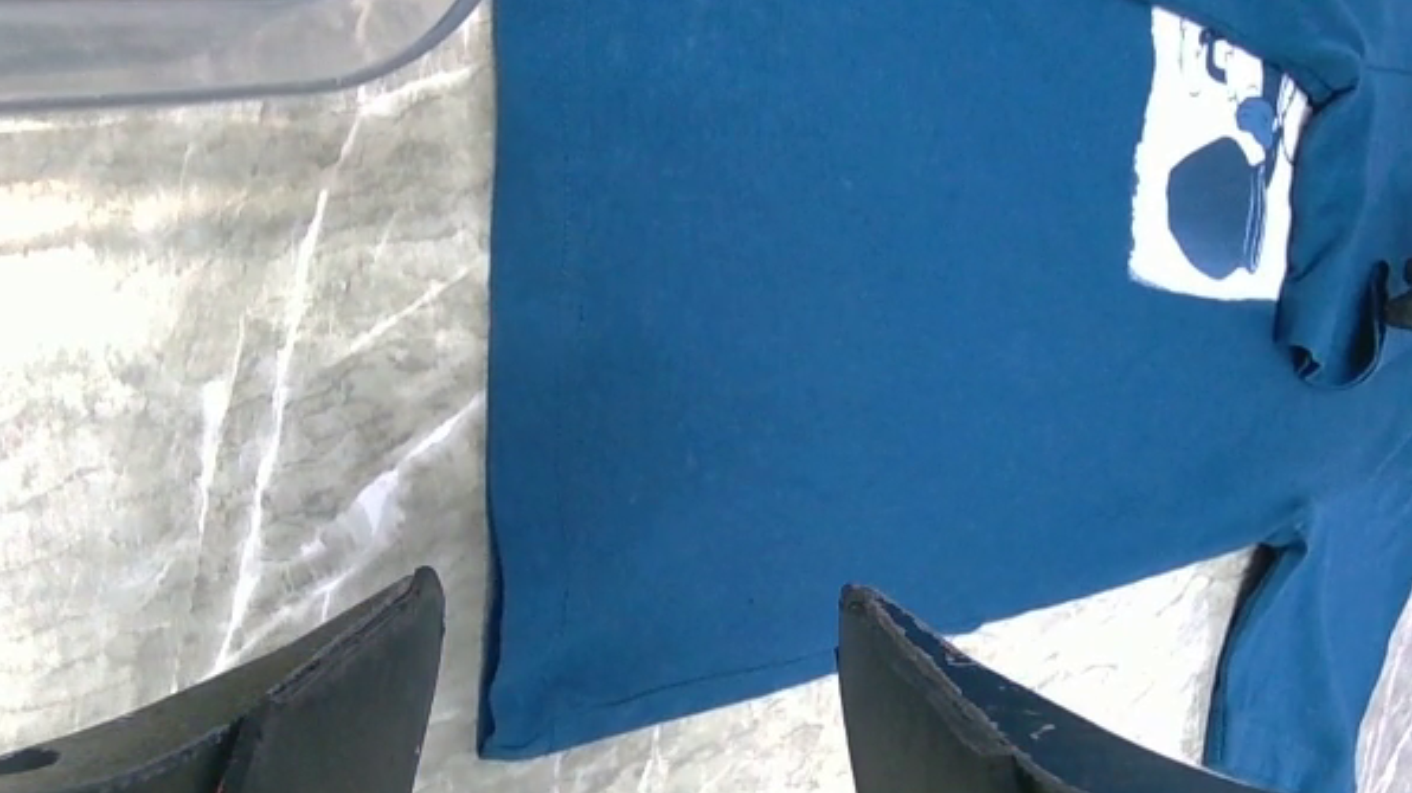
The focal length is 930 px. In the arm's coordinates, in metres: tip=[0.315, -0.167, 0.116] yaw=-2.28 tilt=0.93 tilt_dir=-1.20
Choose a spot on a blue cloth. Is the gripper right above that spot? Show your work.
Blue cloth: at (828, 332)
Going straight down, the gripper lands at: (436, 525)
Offset right in the image ≈ 0.124 m
Offset up in the image ≈ 0.055 m
Image right, in the arm's axes = (cos(yaw), sin(yaw)) = (cos(-2.28), sin(-2.28)) = (-0.651, -0.759)
Image up, in the arm's axes = (-sin(yaw), cos(yaw)) = (0.759, -0.651)
Move = offset right × image right + offset up × image up = 0.124 × (-0.651, -0.759) + 0.055 × (0.759, -0.651) = (-0.039, -0.130) m
New position = tip + move = (0.315, -0.167) + (-0.039, -0.130) = (0.276, -0.297) m
Length of the move = √((-0.039)² + (-0.130)²) = 0.136 m
Lined up (within 0.02 m)? 0.136 ≥ 0.02, so no
